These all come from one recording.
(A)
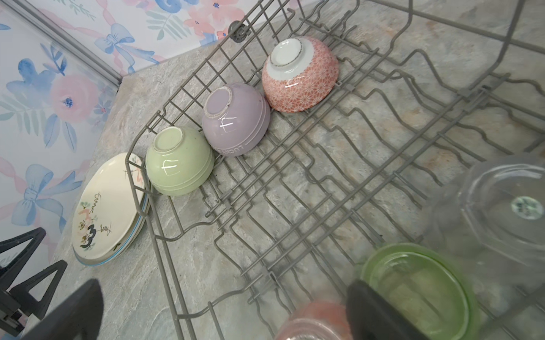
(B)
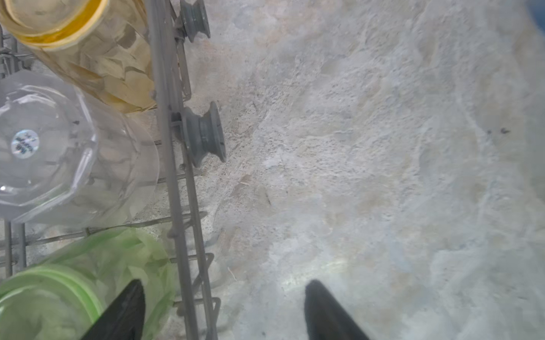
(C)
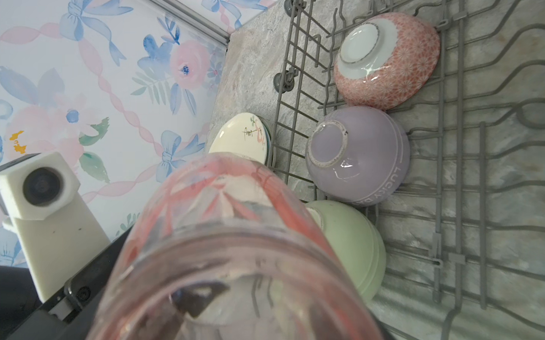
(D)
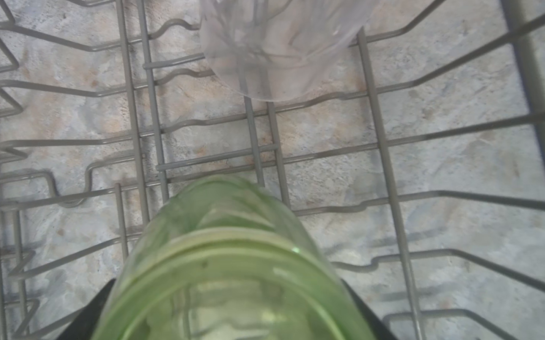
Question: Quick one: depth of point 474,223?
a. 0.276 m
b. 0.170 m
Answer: b.

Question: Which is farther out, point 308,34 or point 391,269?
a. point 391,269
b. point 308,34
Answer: a.

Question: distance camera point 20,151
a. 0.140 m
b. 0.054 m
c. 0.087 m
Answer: a.

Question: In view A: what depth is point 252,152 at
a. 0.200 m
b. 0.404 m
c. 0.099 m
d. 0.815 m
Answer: b.

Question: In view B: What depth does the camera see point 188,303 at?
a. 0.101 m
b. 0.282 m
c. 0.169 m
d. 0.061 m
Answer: a.

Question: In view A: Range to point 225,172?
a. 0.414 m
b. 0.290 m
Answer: a.

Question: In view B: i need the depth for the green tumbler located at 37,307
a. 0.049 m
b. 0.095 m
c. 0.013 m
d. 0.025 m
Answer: b.

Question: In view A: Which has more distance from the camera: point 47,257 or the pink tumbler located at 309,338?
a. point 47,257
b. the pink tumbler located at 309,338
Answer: a.

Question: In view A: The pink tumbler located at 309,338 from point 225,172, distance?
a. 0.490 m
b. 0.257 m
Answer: b.

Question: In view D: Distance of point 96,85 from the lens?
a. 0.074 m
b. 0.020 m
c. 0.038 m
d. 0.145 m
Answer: d.

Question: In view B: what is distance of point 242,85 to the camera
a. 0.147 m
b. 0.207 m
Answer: b.

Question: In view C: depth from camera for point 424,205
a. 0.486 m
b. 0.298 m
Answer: b.

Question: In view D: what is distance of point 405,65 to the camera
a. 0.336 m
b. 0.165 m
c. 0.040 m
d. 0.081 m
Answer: b.

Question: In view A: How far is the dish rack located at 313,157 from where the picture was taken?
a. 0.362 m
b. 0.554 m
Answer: a.

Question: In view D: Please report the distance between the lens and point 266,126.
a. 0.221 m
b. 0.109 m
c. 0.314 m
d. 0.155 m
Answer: d.

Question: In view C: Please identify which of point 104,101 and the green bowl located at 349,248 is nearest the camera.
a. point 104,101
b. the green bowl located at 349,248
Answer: b.

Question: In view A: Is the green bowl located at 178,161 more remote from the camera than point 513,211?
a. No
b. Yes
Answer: b.

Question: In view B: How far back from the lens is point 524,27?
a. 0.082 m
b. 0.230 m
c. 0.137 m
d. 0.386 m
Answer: b.

